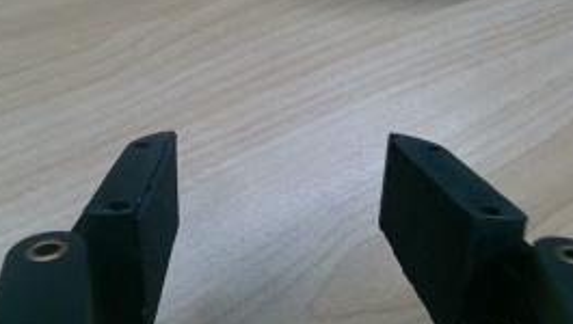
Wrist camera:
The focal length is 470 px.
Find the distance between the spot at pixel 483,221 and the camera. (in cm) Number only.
7.3
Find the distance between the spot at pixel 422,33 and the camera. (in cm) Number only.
19.5
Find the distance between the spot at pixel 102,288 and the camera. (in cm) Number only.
7.2
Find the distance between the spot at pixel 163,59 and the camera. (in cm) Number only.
17.6
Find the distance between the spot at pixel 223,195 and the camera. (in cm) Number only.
14.5
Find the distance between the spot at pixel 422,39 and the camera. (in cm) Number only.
19.2
